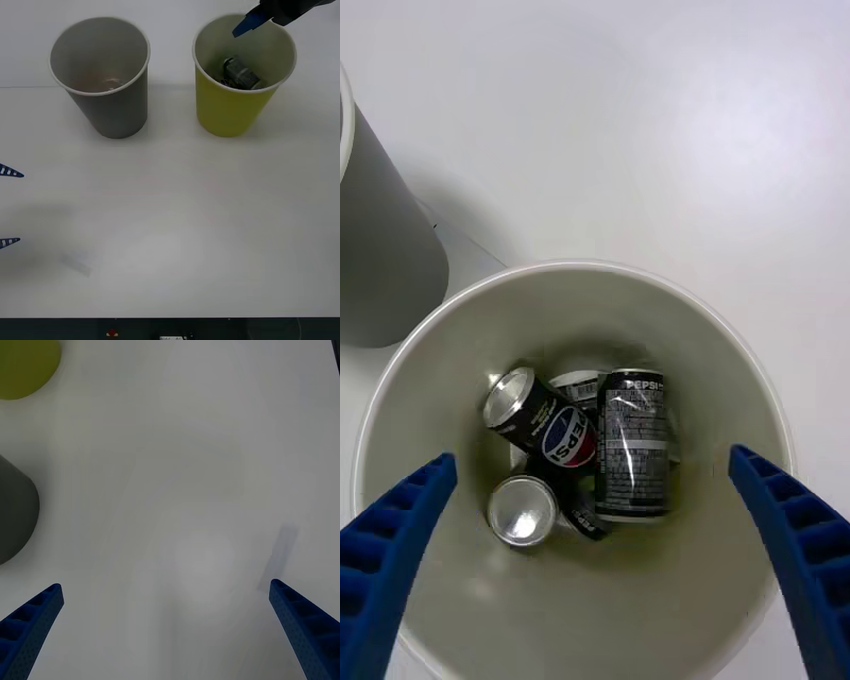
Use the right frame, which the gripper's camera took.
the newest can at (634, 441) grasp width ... 2.0 inches
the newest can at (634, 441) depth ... 11.3 inches
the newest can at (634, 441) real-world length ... 4.1 inches
